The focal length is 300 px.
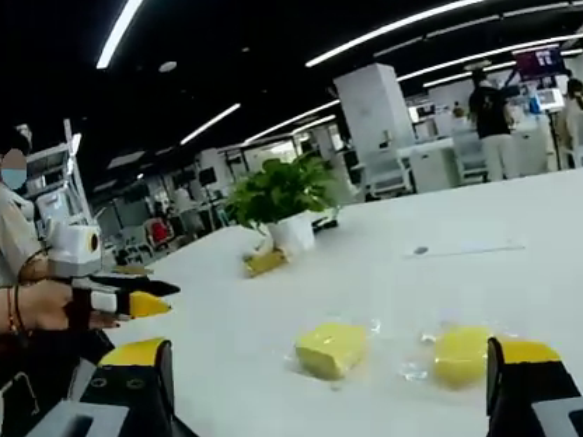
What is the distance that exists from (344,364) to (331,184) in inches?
29.21

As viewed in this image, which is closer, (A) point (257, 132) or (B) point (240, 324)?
(B) point (240, 324)

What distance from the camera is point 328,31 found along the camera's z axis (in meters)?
3.51

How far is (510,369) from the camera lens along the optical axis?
0.06 m

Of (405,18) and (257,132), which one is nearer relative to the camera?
(405,18)

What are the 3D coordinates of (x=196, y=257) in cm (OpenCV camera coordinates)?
(-51.3, 20.6, 153.4)

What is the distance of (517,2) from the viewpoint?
282.9cm

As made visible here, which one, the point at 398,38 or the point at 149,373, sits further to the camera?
the point at 398,38

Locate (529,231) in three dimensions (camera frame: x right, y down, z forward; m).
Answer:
(0.538, 0.034, 0.516)

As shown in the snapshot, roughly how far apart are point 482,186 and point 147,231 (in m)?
6.29

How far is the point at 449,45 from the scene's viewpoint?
16.094 ft

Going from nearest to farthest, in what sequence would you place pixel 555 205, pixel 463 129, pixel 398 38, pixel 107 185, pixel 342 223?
pixel 555 205
pixel 342 223
pixel 463 129
pixel 398 38
pixel 107 185

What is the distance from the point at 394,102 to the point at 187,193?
481.4cm

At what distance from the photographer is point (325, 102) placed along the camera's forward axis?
5760 millimetres

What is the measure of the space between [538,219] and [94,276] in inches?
35.76

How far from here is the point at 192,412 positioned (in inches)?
14.79

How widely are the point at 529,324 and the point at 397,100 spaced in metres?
6.43

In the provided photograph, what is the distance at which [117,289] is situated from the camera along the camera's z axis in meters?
0.32

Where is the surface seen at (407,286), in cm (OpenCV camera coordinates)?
(22.7, 13.7, 54.6)

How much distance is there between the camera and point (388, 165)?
3.58 meters

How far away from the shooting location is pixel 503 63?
469.6 centimetres

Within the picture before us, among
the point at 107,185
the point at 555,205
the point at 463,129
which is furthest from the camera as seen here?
the point at 107,185

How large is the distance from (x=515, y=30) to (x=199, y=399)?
23.647 feet
